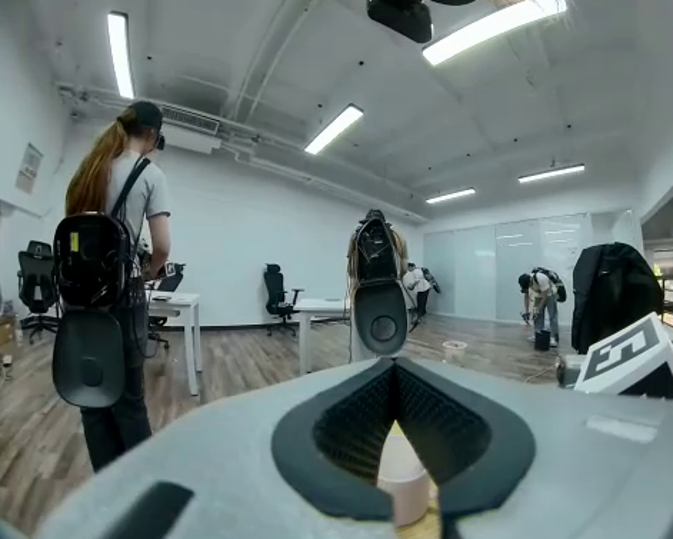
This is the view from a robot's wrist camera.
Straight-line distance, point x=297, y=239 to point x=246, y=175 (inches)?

55.7 inches

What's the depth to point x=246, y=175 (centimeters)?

343.3 centimeters

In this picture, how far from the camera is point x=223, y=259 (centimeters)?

344.8 centimeters

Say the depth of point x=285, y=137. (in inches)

133.7 inches

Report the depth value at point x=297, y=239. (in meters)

3.929 meters

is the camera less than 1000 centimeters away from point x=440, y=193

yes

